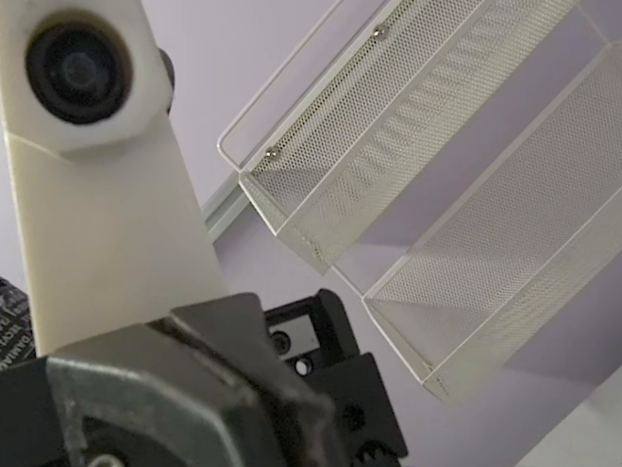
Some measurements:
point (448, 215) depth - 63.3 cm.
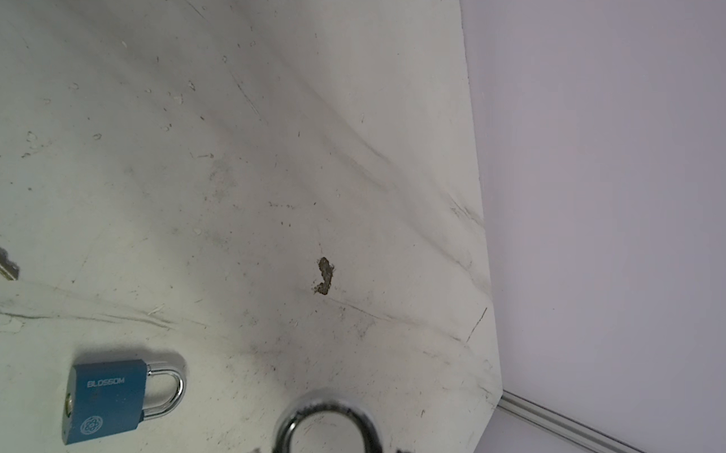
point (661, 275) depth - 48.2 cm.
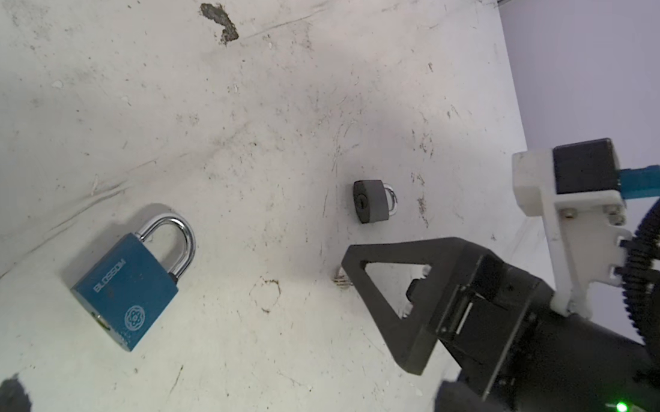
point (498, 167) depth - 59.5 cm.
